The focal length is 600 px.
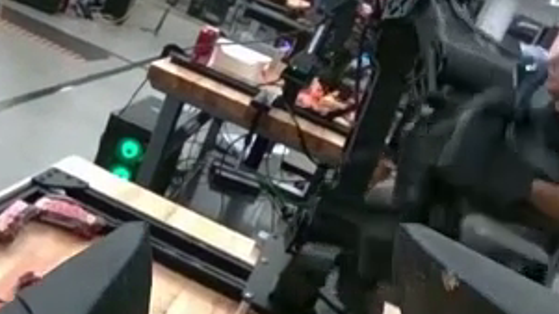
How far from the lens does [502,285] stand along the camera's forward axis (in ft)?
0.271

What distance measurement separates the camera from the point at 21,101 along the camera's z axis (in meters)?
3.440

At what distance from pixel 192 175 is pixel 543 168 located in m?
2.475

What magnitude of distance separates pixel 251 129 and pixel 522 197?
142.3 cm

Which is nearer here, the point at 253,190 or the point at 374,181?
the point at 374,181

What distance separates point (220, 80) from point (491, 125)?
61.70 inches

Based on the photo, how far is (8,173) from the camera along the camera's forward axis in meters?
2.635

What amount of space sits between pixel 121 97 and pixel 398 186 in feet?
13.047

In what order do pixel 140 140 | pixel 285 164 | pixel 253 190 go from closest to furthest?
1. pixel 140 140
2. pixel 253 190
3. pixel 285 164

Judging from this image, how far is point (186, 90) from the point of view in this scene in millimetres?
1818

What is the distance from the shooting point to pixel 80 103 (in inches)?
149.53

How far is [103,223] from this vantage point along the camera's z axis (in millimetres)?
769

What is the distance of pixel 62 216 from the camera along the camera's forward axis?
0.737 meters

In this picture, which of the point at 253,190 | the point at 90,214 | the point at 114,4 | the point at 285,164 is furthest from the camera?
the point at 114,4

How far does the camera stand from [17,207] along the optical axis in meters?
0.712

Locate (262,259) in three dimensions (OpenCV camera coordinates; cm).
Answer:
(-2.5, 14.1, 83.5)

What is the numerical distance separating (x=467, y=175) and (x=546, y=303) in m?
0.345

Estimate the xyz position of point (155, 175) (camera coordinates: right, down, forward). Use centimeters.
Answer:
(-47.0, 6.9, 223.0)

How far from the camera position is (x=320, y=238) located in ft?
2.341

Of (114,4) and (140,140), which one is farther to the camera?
(114,4)

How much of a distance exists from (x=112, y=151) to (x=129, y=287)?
2394 millimetres

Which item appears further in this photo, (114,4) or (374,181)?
(114,4)

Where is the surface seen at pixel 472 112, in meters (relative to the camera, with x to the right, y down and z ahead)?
(0.129, -0.030, 0.418)
